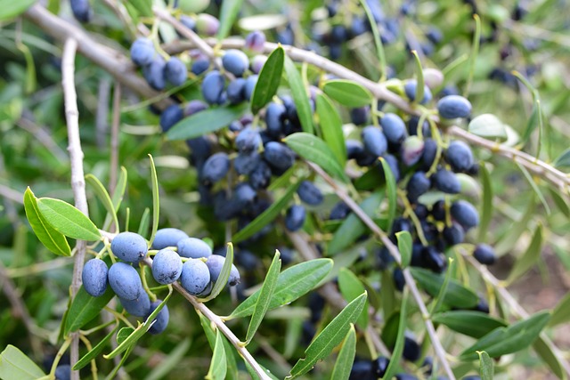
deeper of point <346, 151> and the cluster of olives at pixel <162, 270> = Point <346, 151>
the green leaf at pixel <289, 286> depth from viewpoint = 37.3 cm
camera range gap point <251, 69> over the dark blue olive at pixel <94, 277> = 10.9 cm
